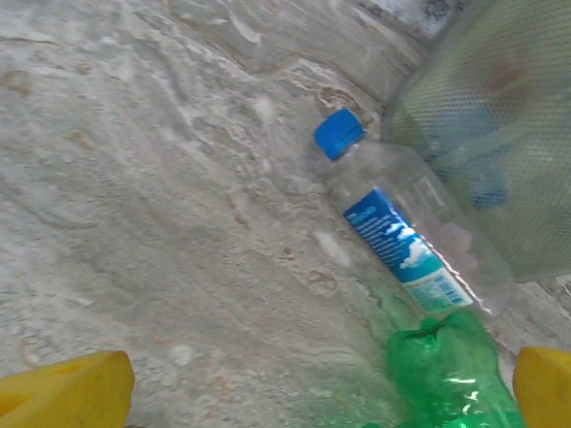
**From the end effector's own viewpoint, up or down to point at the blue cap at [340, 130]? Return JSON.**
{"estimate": "up"}

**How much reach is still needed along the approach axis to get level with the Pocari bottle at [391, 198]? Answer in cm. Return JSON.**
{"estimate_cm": 14.3}

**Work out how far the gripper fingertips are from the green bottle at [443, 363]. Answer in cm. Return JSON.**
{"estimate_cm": 13.9}

